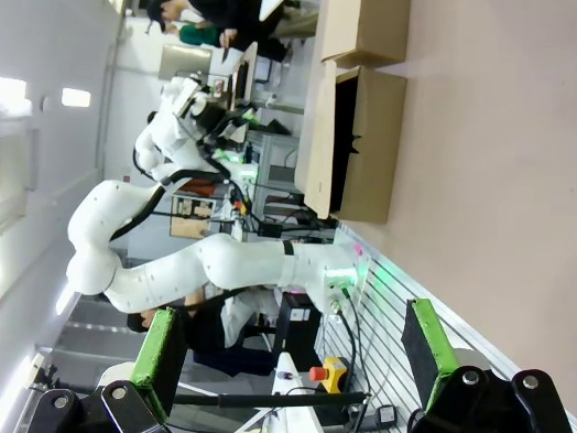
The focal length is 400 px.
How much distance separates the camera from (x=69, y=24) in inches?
130.94

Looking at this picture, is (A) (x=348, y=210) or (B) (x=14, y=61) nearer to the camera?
(A) (x=348, y=210)

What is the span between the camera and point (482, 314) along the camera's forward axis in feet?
1.32

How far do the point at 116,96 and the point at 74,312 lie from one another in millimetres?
3057

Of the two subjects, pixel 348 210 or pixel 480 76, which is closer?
pixel 480 76

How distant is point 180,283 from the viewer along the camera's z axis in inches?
36.09

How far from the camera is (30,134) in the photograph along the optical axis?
9.483 ft

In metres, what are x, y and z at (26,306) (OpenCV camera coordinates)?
(-2.377, 0.837, 3.054)

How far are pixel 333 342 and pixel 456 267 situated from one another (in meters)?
0.73

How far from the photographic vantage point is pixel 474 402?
8.8cm

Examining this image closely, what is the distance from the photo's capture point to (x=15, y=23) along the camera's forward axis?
2.25 meters

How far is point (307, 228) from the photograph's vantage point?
9.454 ft

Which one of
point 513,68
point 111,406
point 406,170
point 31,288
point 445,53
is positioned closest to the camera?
point 111,406

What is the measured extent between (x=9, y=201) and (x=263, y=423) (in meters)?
2.65

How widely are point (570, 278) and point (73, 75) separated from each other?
456.1cm

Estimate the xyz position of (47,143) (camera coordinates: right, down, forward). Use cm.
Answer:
(-231.3, -70.1, 333.9)

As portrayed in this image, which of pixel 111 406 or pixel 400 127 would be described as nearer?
pixel 111 406

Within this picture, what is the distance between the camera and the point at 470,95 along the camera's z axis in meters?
0.45

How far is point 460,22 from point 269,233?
2304mm

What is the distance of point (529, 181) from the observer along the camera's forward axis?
356mm

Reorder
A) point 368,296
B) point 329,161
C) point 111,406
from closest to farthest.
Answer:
point 111,406, point 329,161, point 368,296

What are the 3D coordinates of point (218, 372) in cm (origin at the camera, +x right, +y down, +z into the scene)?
(-62.0, 141.3, 339.5)

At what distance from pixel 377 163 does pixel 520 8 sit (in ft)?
1.12
